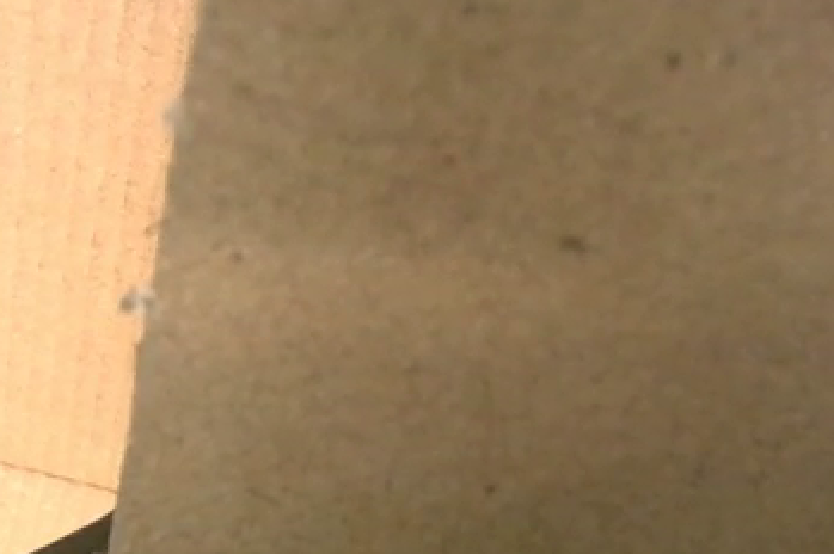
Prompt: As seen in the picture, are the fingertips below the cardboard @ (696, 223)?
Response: yes

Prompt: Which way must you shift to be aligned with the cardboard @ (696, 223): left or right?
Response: right

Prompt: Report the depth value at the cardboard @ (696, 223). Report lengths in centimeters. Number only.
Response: 4.3

